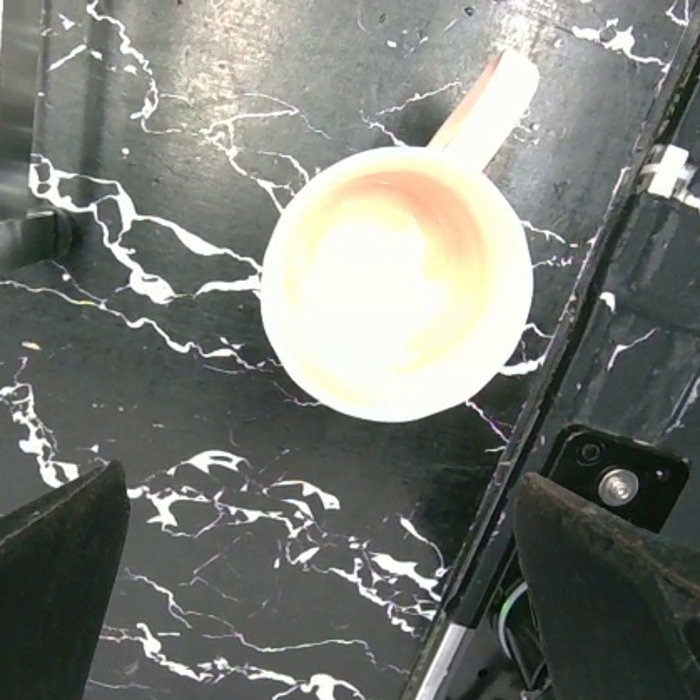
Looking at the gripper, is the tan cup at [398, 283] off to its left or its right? Measured against the claw, the tan cup at [398, 283] lies right.
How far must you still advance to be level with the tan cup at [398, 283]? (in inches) Along where the gripper points, the separation between its tips and the tan cup at [398, 283] is 6.0 inches.
